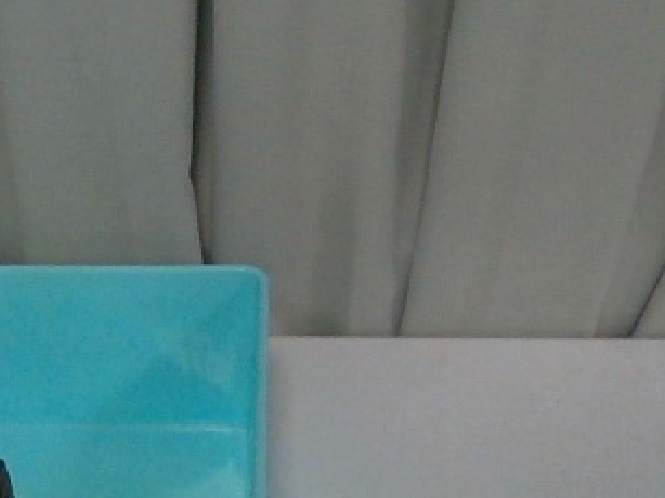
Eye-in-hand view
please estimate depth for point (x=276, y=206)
It's 50.6 centimeters away.
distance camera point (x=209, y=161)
About 48.6 centimeters from the camera.
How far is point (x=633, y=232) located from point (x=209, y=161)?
I'd say 26.0 centimeters.
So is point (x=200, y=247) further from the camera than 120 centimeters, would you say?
no
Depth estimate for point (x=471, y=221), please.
51.8 centimeters.
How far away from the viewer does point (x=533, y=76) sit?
Depth: 46.6 centimeters.
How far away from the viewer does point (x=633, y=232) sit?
It's 53.9 centimeters away.
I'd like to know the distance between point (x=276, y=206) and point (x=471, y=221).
Looks like 11.5 centimeters.
